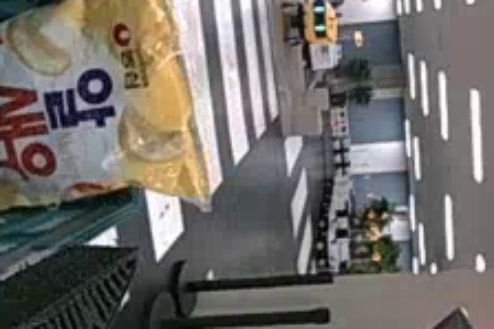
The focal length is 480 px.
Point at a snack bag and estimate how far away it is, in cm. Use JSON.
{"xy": [56, 115], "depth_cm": 36.0}
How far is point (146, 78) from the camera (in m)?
0.360
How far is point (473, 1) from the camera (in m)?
6.142
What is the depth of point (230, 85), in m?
4.224
